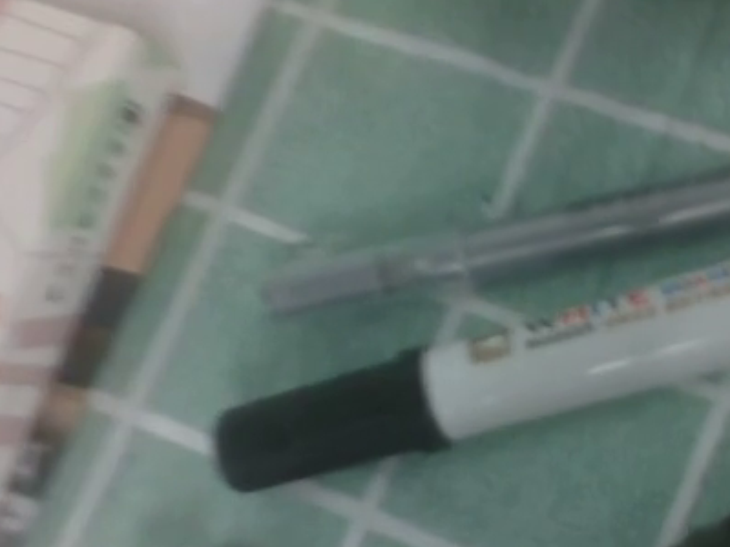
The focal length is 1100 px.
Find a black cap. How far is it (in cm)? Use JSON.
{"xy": [360, 416], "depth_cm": 17.5}
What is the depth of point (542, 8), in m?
0.20
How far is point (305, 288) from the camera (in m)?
0.19
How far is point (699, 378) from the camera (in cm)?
17.9
